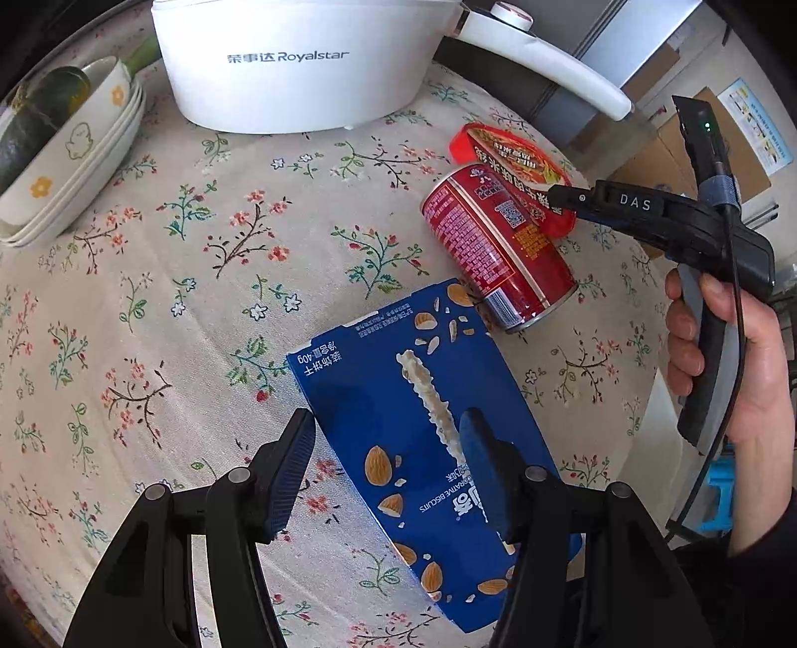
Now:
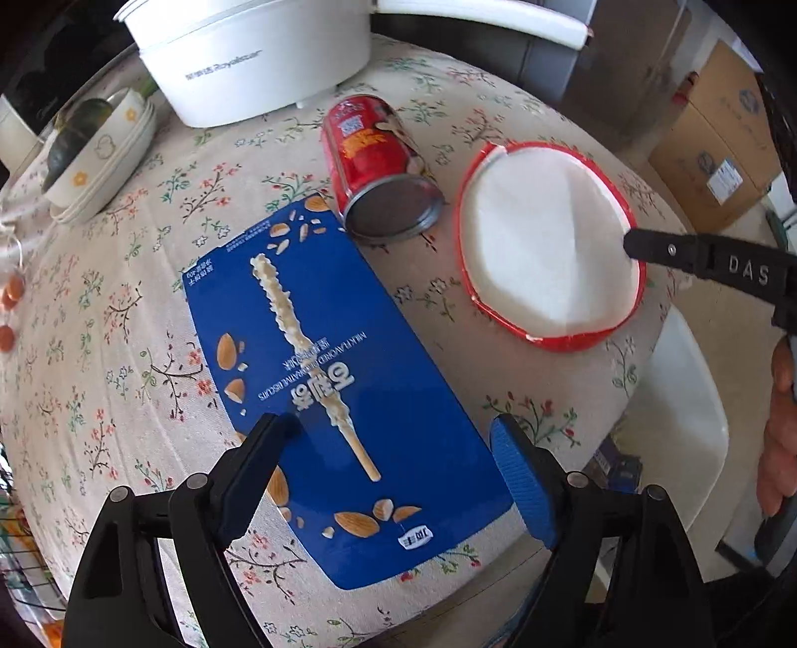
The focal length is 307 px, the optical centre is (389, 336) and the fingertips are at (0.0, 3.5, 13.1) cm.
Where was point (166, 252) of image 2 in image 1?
[198, 321]
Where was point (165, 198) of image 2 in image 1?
[172, 229]
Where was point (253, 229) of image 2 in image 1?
[390, 312]
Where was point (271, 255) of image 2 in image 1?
[421, 354]
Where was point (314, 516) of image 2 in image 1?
[460, 591]
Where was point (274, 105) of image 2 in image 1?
[330, 124]
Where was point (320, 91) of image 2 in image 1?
[380, 117]
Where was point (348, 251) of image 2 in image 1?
[495, 358]
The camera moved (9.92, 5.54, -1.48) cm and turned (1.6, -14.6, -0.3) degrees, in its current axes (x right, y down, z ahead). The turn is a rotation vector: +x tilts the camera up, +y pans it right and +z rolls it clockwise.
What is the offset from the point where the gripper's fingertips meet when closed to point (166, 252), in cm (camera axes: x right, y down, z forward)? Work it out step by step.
Same point in image 1: (198, 321)
Lens distortion: too large to triangulate
Depth ≈ 16.9 cm
Right of the camera ≈ -15.9 cm
Down from the camera ≈ -5.9 cm
From the fingertips = (right, down, depth) - fingertips = (-15.9, -5.9, 16.9) - (0.0, 3.5, 13.1) = (-15.9, -9.4, 3.8) cm
Between the fingers? no
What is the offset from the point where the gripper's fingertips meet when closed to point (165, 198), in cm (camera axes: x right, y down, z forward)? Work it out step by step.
Same point in image 1: (172, 229)
Lens distortion: too large to triangulate
Depth ≈ 18.4 cm
Right of the camera ≈ -18.7 cm
Down from the camera ≈ -11.5 cm
From the fingertips = (right, down, depth) - fingertips = (-18.7, -11.5, 18.4) - (0.0, 3.5, 13.1) = (-18.7, -15.0, 5.3) cm
Between the fingers? no
